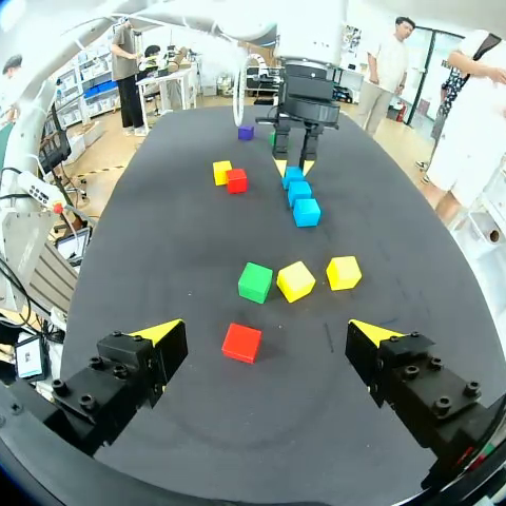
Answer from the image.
Between the small green cube at (254, 281) and the small red cube at (242, 343), which is nearer the lens?
the small red cube
need width of the small green cube at (254, 281)
~3.3 cm
how far between the small red cube at (242, 343) and the small green cube at (254, 281)
~6.7 cm
